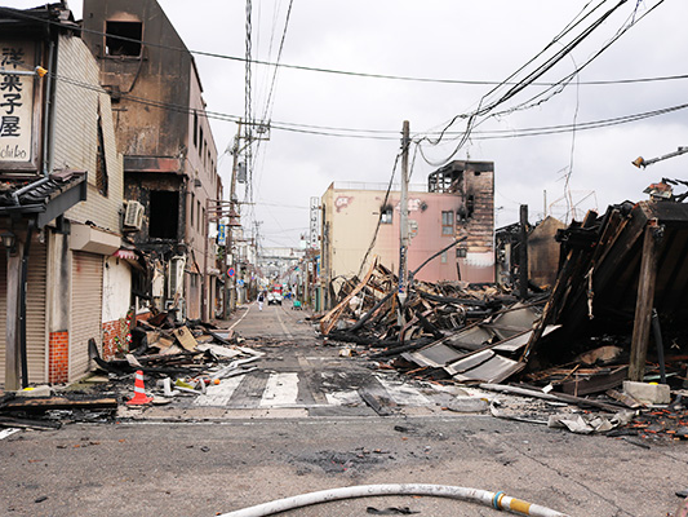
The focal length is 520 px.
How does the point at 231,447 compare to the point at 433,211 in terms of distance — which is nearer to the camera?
the point at 231,447

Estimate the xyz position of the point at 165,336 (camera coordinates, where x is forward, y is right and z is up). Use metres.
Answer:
(15.35, -5.25, -2.30)

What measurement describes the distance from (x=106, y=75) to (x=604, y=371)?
24.2 m

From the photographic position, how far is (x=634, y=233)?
9164 mm

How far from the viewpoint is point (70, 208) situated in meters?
10.4

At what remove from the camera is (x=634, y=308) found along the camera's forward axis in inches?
423

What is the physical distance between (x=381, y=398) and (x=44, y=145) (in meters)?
8.19

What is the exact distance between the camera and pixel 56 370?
33.3 ft

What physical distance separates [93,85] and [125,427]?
8789 mm

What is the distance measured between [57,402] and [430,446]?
5.61 m

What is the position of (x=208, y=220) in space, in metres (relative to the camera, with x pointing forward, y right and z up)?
(33.38, -8.69, 2.44)

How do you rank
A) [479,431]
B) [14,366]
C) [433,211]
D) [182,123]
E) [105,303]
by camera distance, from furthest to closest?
[433,211] → [182,123] → [105,303] → [14,366] → [479,431]

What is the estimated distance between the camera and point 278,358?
53.1ft

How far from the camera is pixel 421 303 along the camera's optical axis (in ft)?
68.2

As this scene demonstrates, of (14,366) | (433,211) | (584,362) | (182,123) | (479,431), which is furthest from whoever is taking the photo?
(433,211)

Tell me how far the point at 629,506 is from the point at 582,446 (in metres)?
2.05

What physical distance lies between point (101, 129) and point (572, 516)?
1321 cm

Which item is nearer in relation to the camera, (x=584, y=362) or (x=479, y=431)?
(x=479, y=431)

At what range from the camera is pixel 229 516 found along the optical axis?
4.18 m

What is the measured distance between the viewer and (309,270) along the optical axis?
2585 inches

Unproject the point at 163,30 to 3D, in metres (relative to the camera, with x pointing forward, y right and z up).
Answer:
(25.04, -8.69, 10.96)

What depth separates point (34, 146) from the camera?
1008cm

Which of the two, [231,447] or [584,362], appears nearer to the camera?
[231,447]
